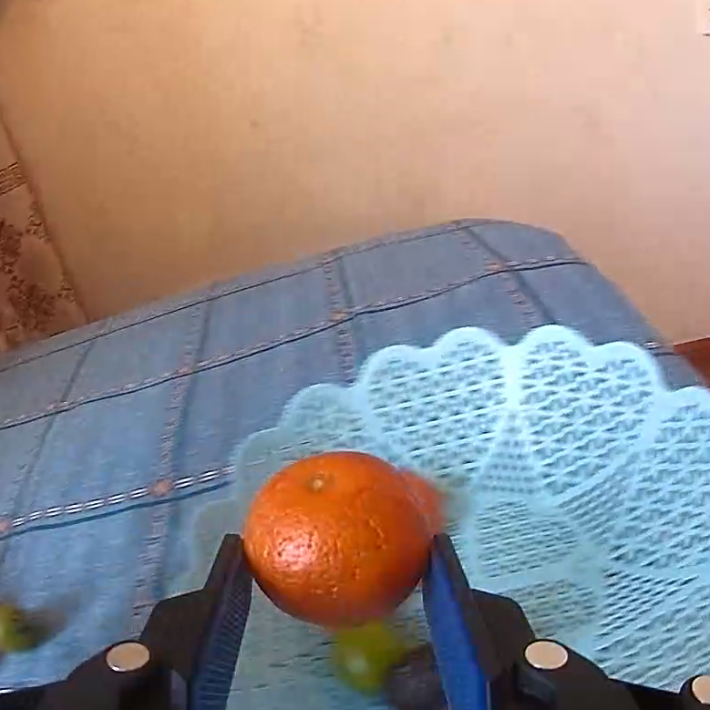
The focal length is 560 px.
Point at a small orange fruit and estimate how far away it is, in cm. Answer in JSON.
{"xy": [335, 536], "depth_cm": 10.6}
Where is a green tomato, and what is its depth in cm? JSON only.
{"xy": [11, 631], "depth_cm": 23.9}
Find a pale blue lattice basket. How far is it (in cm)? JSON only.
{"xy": [603, 499], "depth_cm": 22.1}
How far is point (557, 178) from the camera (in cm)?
102.8
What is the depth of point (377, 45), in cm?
87.6
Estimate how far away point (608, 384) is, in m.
0.23
